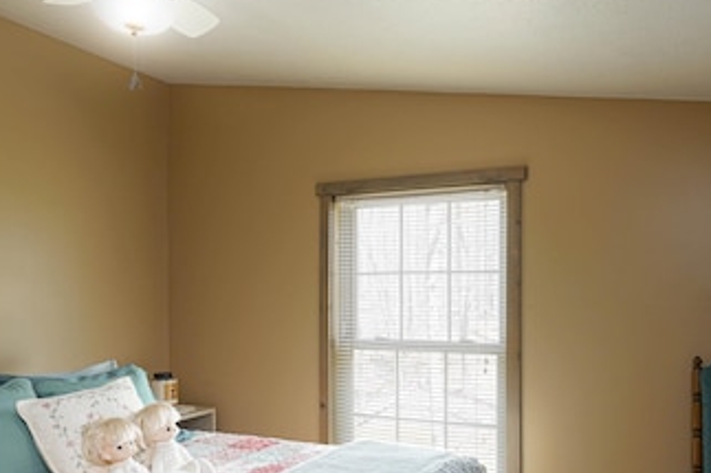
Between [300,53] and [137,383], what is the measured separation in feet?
5.29

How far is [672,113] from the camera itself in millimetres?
2860

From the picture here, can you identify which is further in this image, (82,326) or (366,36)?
(82,326)

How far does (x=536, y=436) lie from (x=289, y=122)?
218cm

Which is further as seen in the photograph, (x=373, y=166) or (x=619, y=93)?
(x=373, y=166)

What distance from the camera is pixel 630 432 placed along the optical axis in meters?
2.84

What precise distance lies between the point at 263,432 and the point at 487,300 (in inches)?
61.6

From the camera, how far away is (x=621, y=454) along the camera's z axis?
2.85 m

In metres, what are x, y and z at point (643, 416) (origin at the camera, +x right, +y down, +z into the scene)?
(1.32, 0.82, 2.82)

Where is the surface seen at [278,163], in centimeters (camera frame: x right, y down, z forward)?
(-42, -40, 386)

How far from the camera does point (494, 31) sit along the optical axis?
2.34 m

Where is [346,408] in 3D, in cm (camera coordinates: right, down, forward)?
(-4, 96, 359)

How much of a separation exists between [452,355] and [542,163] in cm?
106

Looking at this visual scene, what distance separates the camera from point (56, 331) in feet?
11.2

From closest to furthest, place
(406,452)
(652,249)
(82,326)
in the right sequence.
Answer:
1. (406,452)
2. (652,249)
3. (82,326)

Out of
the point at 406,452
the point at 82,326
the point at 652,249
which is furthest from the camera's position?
the point at 82,326

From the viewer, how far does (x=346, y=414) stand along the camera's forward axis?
3.59 m

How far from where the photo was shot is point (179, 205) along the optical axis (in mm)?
4144

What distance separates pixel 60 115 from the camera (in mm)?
3506

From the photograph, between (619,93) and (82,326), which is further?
(82,326)

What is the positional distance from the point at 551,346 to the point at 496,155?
3.20 ft

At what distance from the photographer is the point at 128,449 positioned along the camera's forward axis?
2130 millimetres

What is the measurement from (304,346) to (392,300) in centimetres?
60
